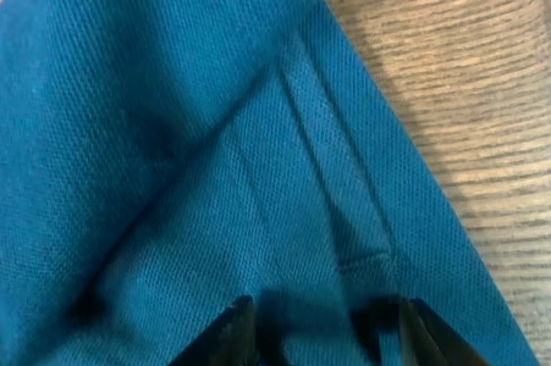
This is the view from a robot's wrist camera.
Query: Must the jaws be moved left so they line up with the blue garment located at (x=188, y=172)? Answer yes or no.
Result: Yes.
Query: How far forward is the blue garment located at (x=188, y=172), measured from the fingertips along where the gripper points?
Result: The blue garment located at (x=188, y=172): 25 millimeters.
